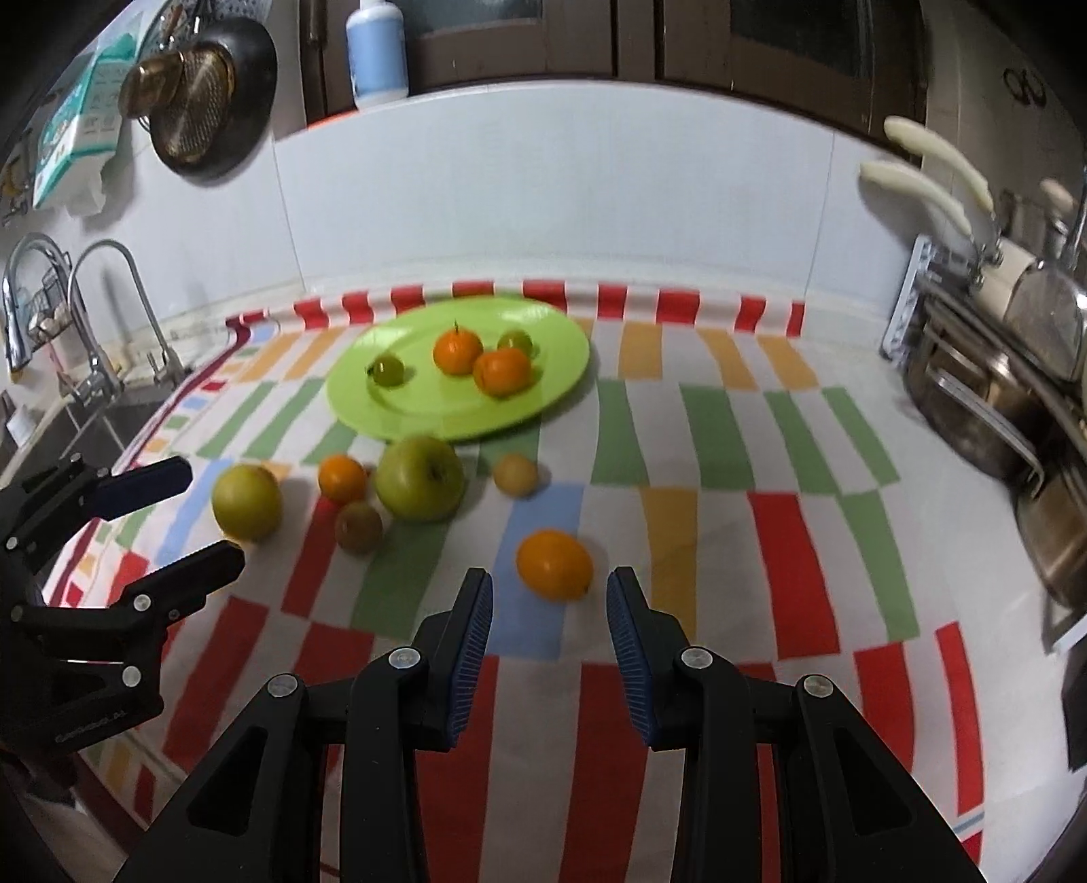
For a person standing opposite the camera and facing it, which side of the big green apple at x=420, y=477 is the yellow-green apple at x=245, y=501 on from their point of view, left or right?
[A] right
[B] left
A
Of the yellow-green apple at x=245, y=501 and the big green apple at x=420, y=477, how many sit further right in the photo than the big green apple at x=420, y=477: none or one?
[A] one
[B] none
B
